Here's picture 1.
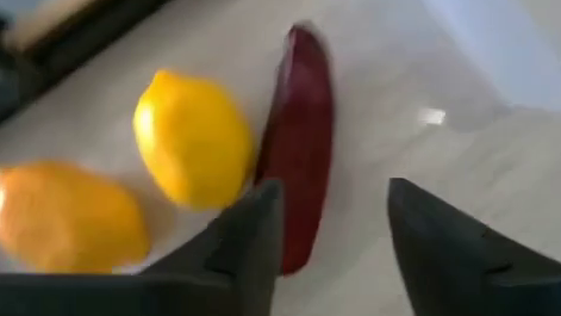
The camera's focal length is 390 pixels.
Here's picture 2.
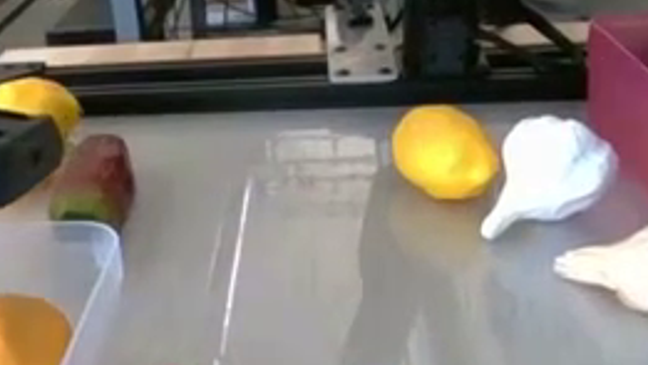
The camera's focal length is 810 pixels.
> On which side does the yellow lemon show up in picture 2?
right
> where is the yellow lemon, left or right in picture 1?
left
